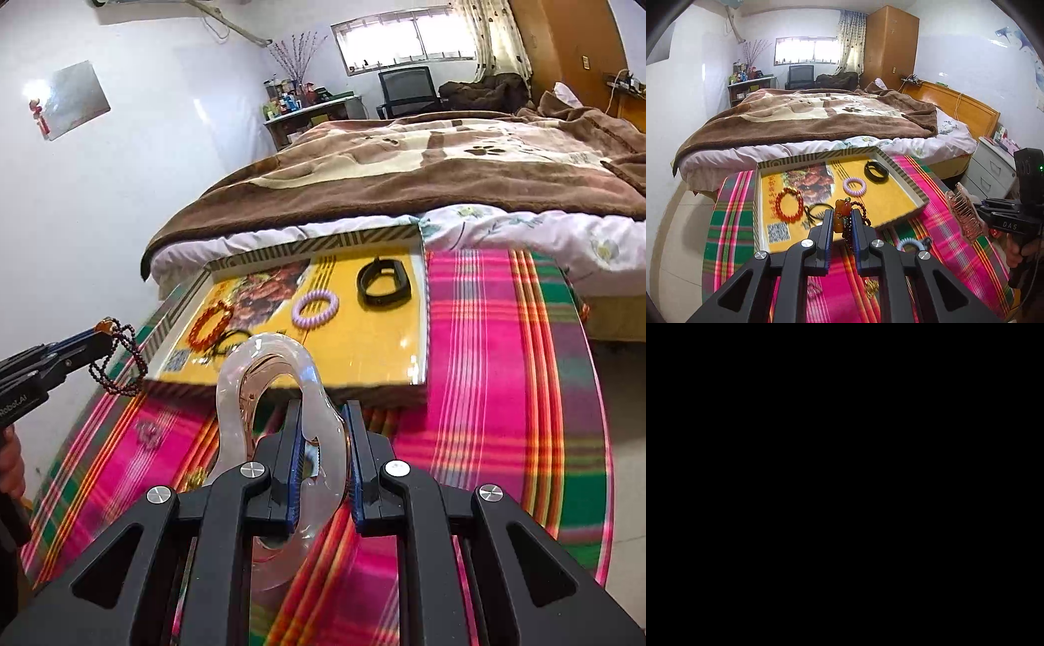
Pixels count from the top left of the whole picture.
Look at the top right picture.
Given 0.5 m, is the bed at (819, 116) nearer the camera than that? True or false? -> False.
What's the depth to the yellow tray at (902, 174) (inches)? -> 13.7 in.
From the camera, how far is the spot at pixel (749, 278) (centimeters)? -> 4.7 cm.
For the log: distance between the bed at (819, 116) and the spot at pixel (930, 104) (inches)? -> 41.4 in.
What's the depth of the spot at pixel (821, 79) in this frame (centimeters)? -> 203.1 cm.
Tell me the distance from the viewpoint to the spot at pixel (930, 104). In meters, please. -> 1.153 m.
